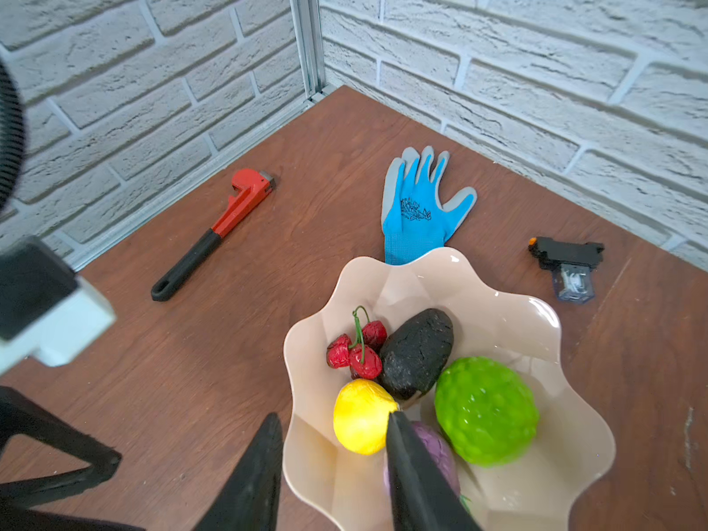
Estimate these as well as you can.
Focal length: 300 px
Question: In the wrist camera image, does the yellow pear-like fruit at column 364, row 406 need to be moved right or left to be at the fruit bowl at column 524, row 494? Format: JSON
Answer: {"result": "right"}

Question: Using the yellow pear-like fruit at column 364, row 406 as the anchor, which vertical direction in the image is the fruit bowl at column 524, row 494? Answer up or down. Format: JSON
Answer: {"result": "down"}

Question: gripper needs to line up with the purple fruit at column 438, row 445 — move left or right? Format: JSON
Answer: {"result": "right"}

Question: Assess: does a 40 millimetres forward motion of the gripper leave the fingertips short of the purple fruit at column 438, row 445? Format: JSON
Answer: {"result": true}

